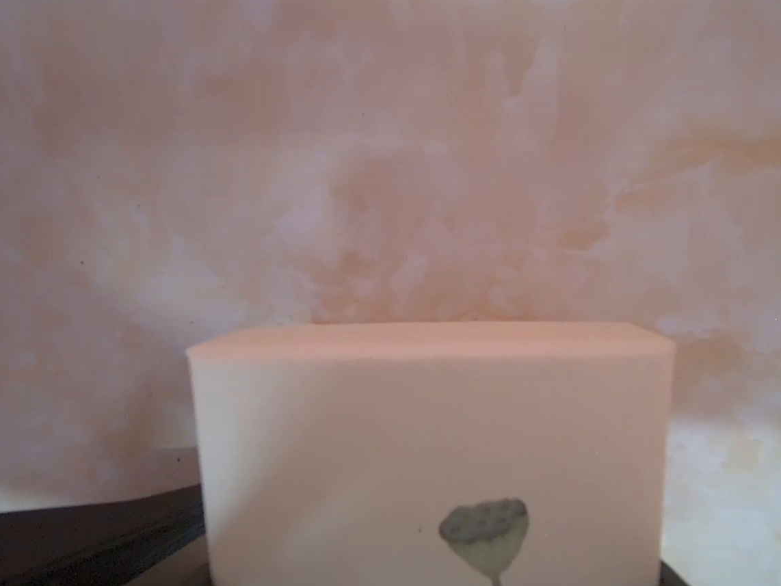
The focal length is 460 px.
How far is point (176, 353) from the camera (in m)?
0.15
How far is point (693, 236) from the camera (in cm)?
12.4
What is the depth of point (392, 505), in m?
0.08
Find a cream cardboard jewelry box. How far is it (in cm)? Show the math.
Position in the image: (431, 466)
Edges: (206, 537), (659, 537)
Size in pixels = 659 - 206 = 453 px
Physical size ~ 7.8 cm
Distance from the camera = focal length * physical size / size in pixels = 460 * 7.8 / 453 = 7.9 cm
